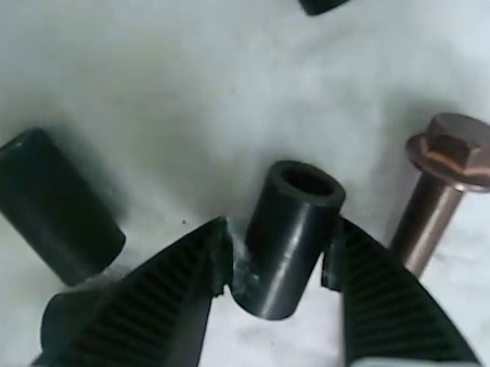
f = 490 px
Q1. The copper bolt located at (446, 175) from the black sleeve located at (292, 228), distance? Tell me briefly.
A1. Just about 37 millimeters.

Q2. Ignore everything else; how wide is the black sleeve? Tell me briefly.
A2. Looks like 19 millimeters.

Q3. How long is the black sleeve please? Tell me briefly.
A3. around 41 millimeters

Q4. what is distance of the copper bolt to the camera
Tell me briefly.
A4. Roughly 111 millimeters.

